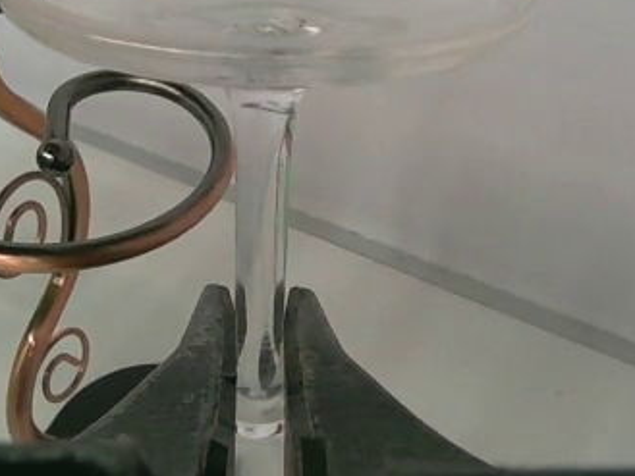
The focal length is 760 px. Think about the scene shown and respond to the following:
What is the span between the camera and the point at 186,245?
58.6 centimetres

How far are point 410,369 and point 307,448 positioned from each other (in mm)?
437

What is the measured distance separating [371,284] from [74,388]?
0.223 metres

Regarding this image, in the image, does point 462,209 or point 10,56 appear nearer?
point 462,209

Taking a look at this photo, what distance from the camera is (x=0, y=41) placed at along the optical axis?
2.323 feet

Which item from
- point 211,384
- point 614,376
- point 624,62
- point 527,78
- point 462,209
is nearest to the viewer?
point 211,384

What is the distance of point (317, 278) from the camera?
22.24 inches

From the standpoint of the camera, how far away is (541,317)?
56.5 centimetres

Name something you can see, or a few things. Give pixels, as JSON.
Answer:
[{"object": "wine glass", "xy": [261, 189]}]

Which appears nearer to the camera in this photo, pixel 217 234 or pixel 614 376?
pixel 614 376

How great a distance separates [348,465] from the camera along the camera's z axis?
71 millimetres

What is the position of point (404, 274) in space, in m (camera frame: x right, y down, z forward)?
(0.064, 0.027, 0.572)

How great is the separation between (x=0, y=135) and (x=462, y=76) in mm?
433

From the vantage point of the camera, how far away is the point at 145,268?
563 millimetres

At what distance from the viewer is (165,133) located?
2.176ft

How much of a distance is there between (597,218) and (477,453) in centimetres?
17.5

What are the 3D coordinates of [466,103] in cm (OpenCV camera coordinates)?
(9.8, -9.0, 50.7)

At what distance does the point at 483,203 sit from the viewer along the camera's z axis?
1.797 ft
